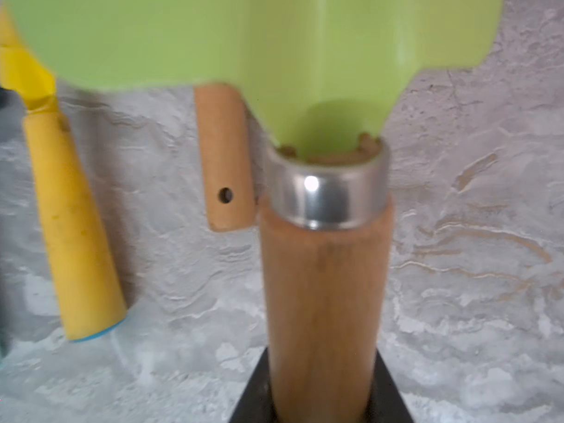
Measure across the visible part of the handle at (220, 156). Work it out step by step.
Actual size ≈ 2.2 cm
Opposite edges: (201, 159), (249, 154)
Size in the image = √((249 − 201)² + (159 − 154)²) = 48 px
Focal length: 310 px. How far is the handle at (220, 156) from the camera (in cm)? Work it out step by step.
Distance from the camera = focal length × actual size ÷ size in the image = 310 × 2.2 ÷ 48 = 14.2 cm
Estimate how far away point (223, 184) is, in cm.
14.0
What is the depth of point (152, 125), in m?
0.170
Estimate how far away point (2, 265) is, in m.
0.179
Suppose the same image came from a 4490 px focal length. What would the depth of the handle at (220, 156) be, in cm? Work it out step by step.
Distance from the camera = focal length × actual size ÷ size in the image = 4490 × 2.2 ÷ 48 = 205.8 cm
